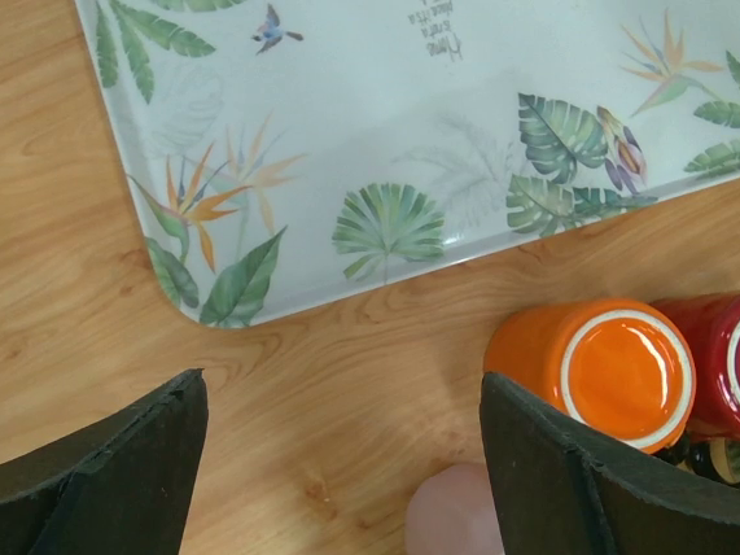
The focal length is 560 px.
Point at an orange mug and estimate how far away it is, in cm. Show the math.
Pixel: (603, 370)
Opposite edges: (515, 314), (692, 402)
Size in pixels = sqrt((692 - 515)^2 + (402 - 314)^2) = 198 px
Real size ≈ 10.5 cm
Distance from the camera = focal length * real size / size in pixels = 560 * 10.5 / 198 = 29.7 cm
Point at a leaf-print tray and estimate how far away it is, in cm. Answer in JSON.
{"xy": [410, 118], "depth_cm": 35.8}
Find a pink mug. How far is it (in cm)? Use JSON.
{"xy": [455, 532], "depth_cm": 27.6}
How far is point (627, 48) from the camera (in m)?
0.376
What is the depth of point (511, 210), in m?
0.361
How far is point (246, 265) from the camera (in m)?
0.345
